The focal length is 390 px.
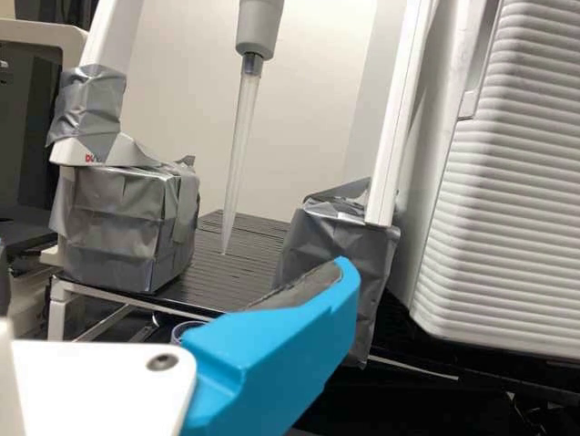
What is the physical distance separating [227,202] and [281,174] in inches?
22.87

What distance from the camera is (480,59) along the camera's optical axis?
0.291 meters

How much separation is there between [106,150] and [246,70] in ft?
0.524

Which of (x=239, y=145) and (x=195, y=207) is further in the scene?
(x=195, y=207)

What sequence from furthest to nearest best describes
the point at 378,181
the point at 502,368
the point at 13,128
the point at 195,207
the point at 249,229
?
the point at 13,128
the point at 249,229
the point at 195,207
the point at 502,368
the point at 378,181

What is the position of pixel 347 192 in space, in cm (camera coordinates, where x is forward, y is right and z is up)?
(38.5, 5.6, 2.4)

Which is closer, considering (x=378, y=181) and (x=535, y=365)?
(x=378, y=181)

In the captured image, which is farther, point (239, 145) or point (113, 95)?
point (113, 95)

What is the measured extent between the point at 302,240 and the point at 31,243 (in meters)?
0.289

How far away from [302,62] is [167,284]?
0.620 meters

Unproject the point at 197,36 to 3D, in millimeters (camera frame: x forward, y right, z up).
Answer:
(888, -205, 401)

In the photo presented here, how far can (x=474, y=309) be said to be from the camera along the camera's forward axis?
11.47 inches

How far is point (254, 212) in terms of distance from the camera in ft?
3.013

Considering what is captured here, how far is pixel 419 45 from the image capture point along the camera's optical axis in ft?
1.027

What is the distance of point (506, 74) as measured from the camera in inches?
10.71

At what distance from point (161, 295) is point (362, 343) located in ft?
0.641

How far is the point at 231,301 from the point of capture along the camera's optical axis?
403 mm

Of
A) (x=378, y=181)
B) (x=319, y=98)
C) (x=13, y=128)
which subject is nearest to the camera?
(x=378, y=181)

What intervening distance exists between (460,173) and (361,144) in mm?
262

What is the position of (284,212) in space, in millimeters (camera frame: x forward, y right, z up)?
(908, -13, 14)

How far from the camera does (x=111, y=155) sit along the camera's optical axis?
0.389m

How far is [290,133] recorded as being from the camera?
88.7cm

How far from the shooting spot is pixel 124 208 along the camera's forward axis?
36.5 centimetres
